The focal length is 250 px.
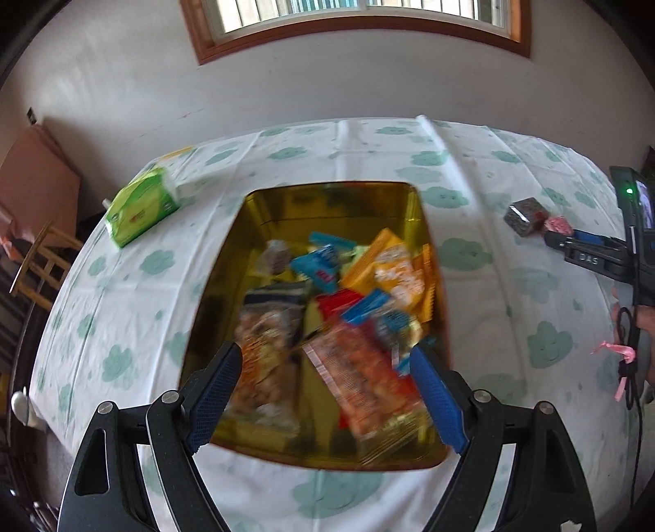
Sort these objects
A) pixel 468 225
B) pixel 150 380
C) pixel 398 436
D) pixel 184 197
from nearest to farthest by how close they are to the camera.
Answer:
pixel 398 436 → pixel 150 380 → pixel 468 225 → pixel 184 197

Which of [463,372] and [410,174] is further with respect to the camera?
[410,174]

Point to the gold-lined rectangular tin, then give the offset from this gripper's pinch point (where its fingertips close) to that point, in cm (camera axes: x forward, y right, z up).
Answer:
(287, 201), offset (12.7, -4.1, 11.7)

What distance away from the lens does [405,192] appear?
9.04 inches

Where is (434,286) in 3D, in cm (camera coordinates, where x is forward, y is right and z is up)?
(16.9, 7.7, -0.6)

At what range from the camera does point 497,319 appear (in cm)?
18.5

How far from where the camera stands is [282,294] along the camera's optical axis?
0.687 feet

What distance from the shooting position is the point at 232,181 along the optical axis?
14.21 inches

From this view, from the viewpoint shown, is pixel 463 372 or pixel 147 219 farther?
pixel 147 219

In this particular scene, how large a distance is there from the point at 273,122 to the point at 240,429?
1243 mm

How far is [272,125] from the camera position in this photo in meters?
1.040

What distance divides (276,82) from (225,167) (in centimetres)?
81.9

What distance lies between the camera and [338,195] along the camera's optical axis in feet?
0.810

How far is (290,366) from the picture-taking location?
16.2cm

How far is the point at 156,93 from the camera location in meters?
0.829

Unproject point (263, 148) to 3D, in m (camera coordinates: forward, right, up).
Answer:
(0.417, -0.116, 0.242)

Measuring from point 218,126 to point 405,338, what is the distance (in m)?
1.344

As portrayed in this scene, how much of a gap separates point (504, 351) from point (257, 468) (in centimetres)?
21.9
